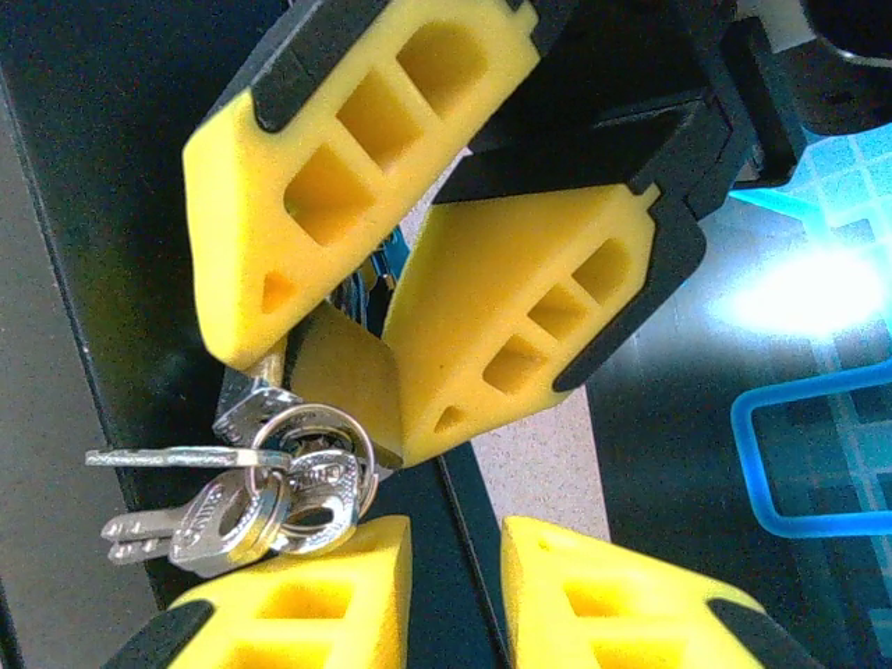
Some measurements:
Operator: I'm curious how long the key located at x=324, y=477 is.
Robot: 0.6 inches
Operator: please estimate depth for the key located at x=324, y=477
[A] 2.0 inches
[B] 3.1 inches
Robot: [B] 3.1 inches
